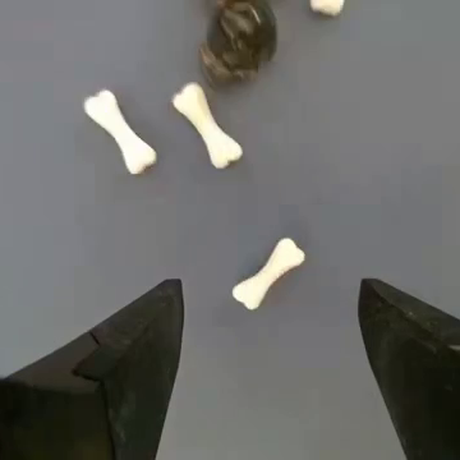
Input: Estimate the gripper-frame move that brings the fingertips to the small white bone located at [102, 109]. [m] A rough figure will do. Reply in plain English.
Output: In the tool frame, the small white bone located at [102, 109] is offset from the fingertips by 0.05 metres left, 0.05 metres up and 0.03 metres forward.
